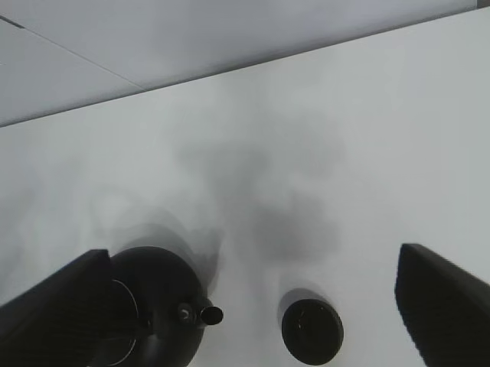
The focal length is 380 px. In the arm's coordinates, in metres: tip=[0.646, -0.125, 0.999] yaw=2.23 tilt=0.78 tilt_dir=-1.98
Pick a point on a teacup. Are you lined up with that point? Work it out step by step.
Teacup: at (311, 331)
Where the gripper would land, going straight down: (359, 281)
Offset right in the image ≈ -0.041 m
Offset up in the image ≈ -0.042 m
Image right, in the arm's axes = (cos(yaw), sin(yaw)) = (cos(2.23), sin(2.23)) = (-0.612, 0.790)
Image up, in the arm's axes = (-sin(yaw), cos(yaw)) = (-0.790, -0.612)
Move = offset right · image right + offset up · image up = -0.041 · (-0.612, 0.790) + (-0.042) · (-0.790, -0.612) = (0.058, -0.007) m
Target = tip + move = (0.646, -0.125) + (0.058, -0.007) = (0.704, -0.132) m
Distance to move = √(0.058² + (-0.007)²) = 0.058 m
Lined up (within 0.02 m)? 0.058 ≥ 0.02, so no
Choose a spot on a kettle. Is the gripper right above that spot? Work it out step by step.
Kettle: at (157, 306)
Where the gripper would land, going straight down: (359, 281)
Offset right in the image ≈ -0.156 m
Offset up in the image ≈ -0.021 m
Image right, in the arm's axes = (cos(yaw), sin(yaw)) = (cos(2.23), sin(2.23)) = (-0.612, 0.790)
Image up, in the arm's axes = (-sin(yaw), cos(yaw)) = (-0.790, -0.612)
Move = offset right · image right + offset up · image up = -0.156 · (-0.612, 0.790) + (-0.021) · (-0.790, -0.612) = (0.112, -0.110) m
Target = tip + move = (0.646, -0.125) + (0.112, -0.110) = (0.758, -0.235) m
Distance to move = √(0.112² + (-0.110)²) = 0.157 m
Lined up (within 0.02 m)? 0.157 ≥ 0.02, so no
